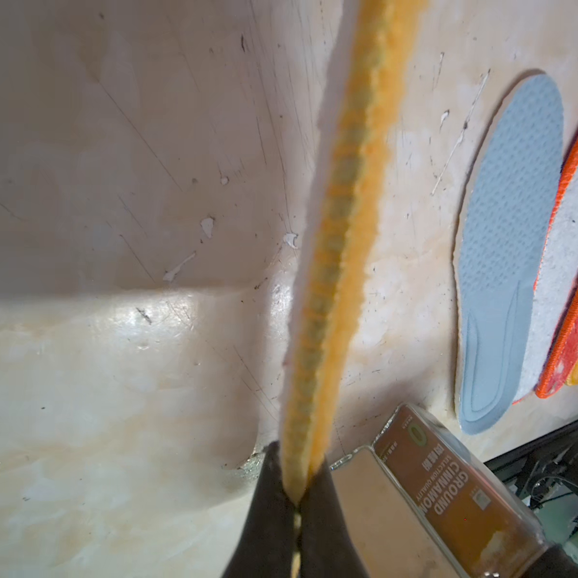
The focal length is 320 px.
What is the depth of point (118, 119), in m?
0.098
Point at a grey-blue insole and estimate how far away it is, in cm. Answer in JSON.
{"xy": [512, 199], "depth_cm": 19.0}
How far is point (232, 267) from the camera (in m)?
0.132
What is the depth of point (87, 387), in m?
0.124
